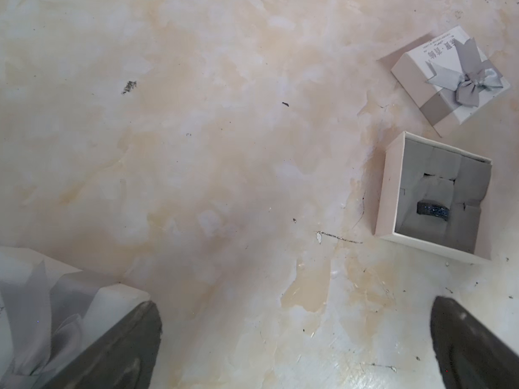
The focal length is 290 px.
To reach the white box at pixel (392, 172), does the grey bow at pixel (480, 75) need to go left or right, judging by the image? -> left
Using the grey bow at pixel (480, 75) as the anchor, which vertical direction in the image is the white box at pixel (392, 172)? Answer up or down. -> down
